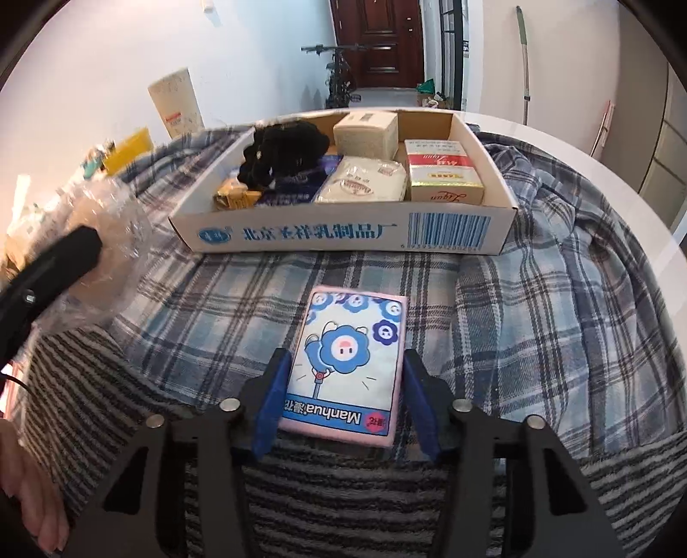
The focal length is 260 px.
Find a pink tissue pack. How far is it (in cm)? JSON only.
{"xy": [344, 380], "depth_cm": 10.3}
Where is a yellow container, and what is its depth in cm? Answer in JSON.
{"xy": [137, 144], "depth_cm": 31.1}
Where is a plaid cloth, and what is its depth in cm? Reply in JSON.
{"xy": [557, 328], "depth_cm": 11.4}
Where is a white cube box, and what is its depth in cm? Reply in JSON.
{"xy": [366, 132], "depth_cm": 20.4}
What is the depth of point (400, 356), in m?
0.11
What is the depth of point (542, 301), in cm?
12.5
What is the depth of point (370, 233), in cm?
15.4
